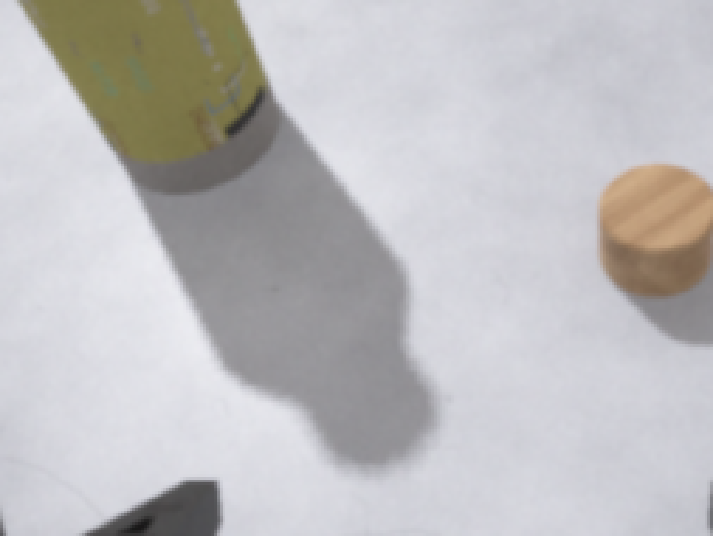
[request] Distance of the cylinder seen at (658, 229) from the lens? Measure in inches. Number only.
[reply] 8.8
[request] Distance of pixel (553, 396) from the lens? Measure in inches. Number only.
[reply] 8.9
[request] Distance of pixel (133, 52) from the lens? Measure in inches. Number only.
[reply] 10.1
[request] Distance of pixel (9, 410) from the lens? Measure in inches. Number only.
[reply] 10.4
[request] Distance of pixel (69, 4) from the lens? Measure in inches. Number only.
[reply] 9.6
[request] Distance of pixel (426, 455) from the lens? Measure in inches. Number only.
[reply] 8.9
